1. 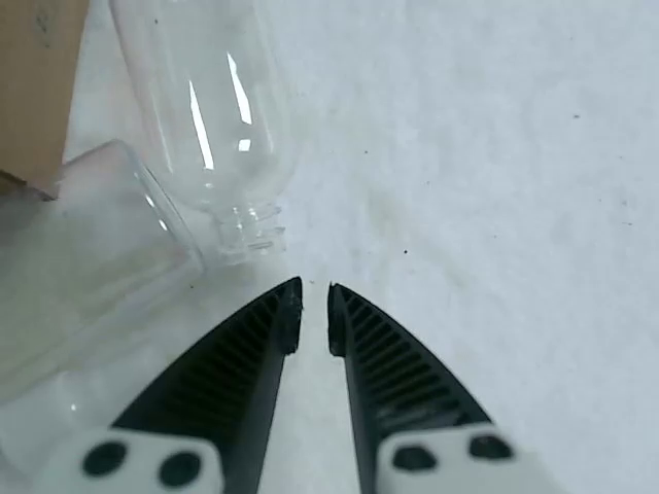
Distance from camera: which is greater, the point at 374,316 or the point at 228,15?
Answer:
the point at 228,15
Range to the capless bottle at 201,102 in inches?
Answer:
6.3 inches
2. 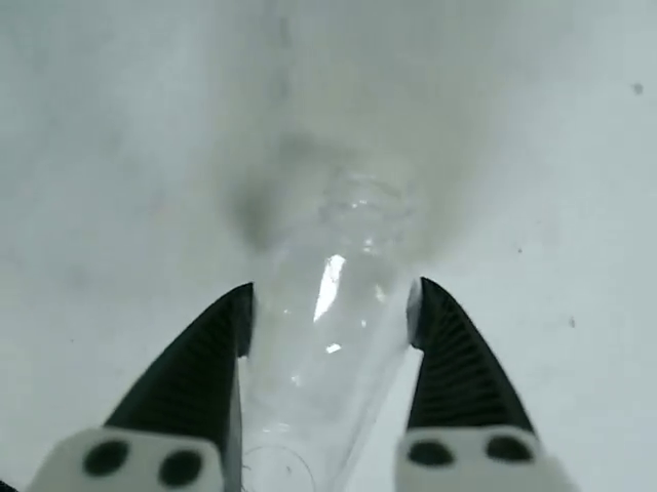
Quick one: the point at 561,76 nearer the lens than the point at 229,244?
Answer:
yes
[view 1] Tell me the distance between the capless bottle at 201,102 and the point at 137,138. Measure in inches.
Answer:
1.0 inches
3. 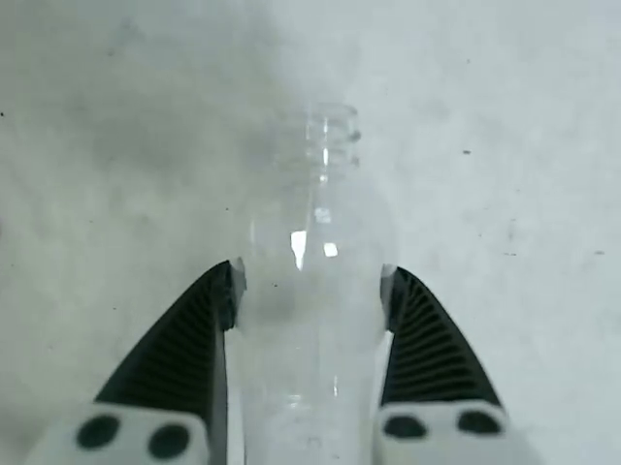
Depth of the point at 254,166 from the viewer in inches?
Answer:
6.1 inches
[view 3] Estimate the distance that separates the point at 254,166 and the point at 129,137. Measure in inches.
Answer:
1.8 inches
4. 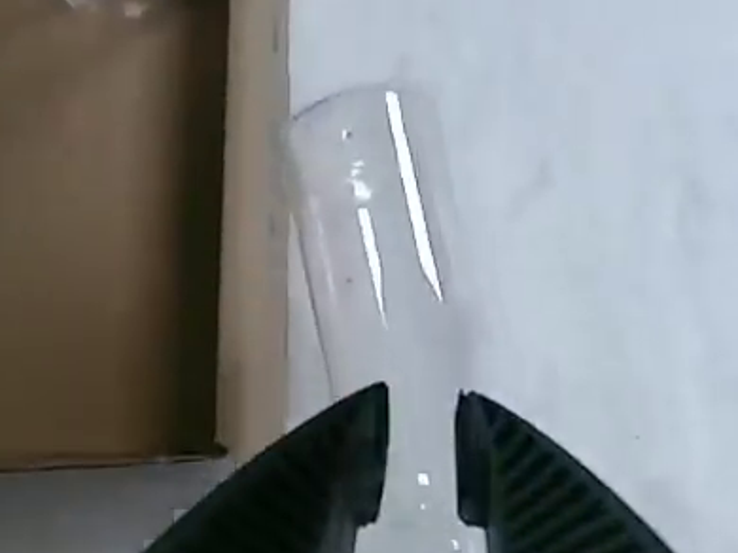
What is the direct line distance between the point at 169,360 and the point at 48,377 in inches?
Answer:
1.1 inches
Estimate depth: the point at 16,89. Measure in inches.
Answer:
9.4 inches
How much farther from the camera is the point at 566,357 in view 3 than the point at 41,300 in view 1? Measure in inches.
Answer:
1.6 inches
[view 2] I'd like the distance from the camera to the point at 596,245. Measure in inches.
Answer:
5.3 inches
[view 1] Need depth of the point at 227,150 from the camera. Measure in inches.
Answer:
6.3 inches
